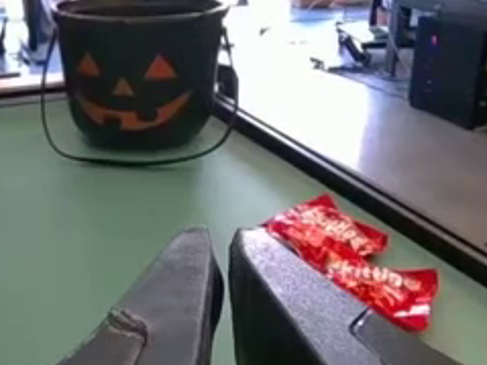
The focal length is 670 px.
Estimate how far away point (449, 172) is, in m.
2.726
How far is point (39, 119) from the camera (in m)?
0.719
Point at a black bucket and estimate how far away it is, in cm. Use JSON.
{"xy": [141, 37], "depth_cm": 55.8}
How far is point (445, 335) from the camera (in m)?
0.383
